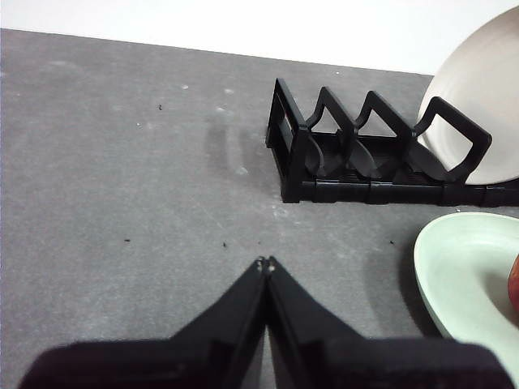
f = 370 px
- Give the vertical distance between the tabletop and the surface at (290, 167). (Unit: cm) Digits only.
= 3.5
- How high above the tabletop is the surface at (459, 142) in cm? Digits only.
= 4.0
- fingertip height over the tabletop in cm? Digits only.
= 10.8
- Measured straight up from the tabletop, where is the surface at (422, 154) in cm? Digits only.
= 2.1
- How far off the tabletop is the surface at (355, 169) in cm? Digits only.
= 1.7
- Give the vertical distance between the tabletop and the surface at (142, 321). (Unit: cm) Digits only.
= 0.0
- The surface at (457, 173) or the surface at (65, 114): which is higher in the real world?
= surface at (457, 173)
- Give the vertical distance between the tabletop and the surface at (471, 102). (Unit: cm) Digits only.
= 7.6
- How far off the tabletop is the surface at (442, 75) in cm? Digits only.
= 9.0
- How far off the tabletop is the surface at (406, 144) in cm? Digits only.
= 6.2
